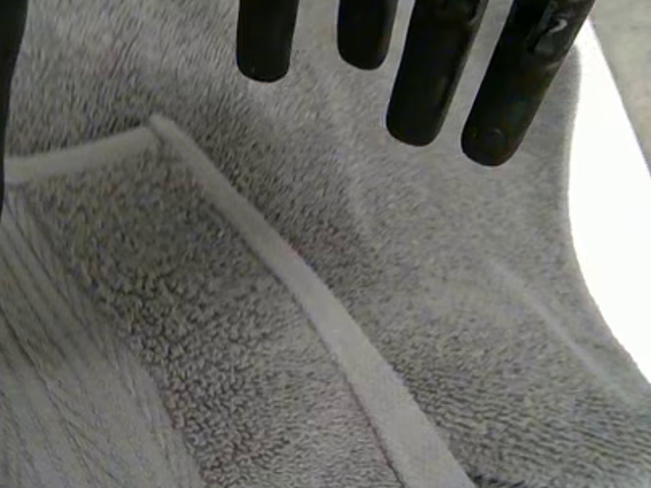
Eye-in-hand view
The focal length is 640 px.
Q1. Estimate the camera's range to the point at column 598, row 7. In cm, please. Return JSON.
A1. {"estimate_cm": 69.2}

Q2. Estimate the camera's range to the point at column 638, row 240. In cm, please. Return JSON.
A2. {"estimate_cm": 52.1}

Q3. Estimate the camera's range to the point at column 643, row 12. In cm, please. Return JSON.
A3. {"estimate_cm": 66.1}

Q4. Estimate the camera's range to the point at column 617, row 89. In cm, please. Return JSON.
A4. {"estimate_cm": 66.4}

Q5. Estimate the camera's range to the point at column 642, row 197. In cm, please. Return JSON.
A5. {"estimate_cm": 57.4}

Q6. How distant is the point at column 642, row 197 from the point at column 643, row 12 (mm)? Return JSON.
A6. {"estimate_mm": 212}

